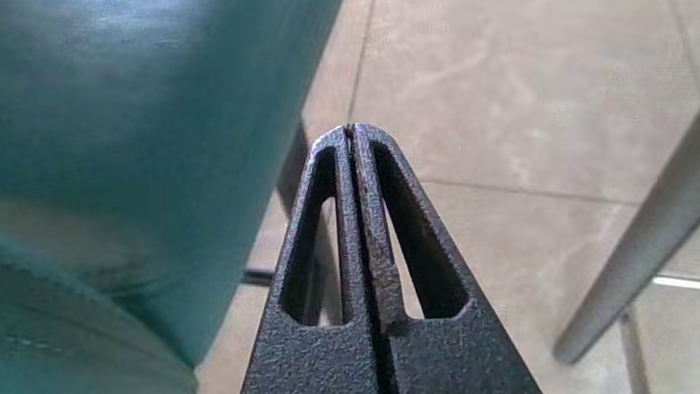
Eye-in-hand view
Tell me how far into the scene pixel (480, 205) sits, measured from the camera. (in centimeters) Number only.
95.9

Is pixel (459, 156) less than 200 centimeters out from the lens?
Yep.

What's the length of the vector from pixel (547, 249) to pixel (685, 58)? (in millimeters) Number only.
561

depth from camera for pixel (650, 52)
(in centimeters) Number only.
119.1

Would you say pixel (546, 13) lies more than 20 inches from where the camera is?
Yep.

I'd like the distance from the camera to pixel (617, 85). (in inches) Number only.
44.7

